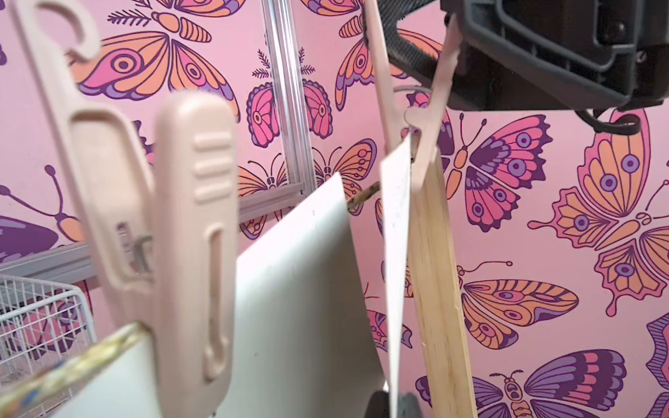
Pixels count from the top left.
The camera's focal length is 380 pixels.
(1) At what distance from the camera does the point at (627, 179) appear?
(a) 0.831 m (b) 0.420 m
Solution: (b)
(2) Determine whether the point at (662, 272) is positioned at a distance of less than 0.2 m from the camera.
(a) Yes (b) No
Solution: (b)
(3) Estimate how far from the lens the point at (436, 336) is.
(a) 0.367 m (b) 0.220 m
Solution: (b)
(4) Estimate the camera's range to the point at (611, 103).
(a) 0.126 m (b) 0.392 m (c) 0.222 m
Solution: (a)
